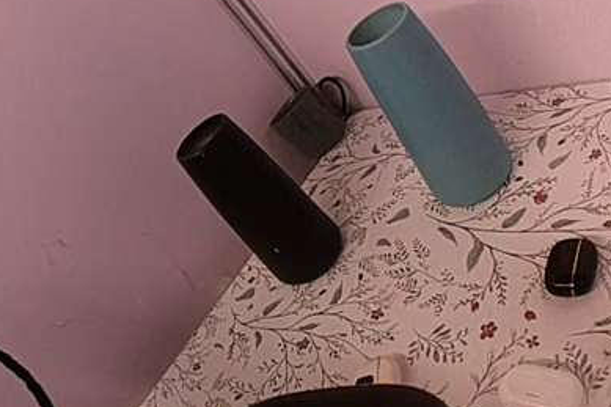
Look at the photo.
Smaller in real life: the teal vase or the small squarer black case located at (572, 267)?
small squarer black case
Is the width of the black cylinder larger than 5 cm?
Yep.
Horizontally in the photo, is the path from the teal vase to the small squarer black case located at (572, 267) to the right or to the left?
right
In the photo, is the small squarer black case located at (572, 267) further right or further left than the black cylinder?
right
Does moving the small squarer black case located at (572, 267) to where the black cylinder is mean moving it farther from the camera or closer to the camera?
farther
with the teal vase as reference, is the small squarer black case located at (572, 267) up or down in the image
down
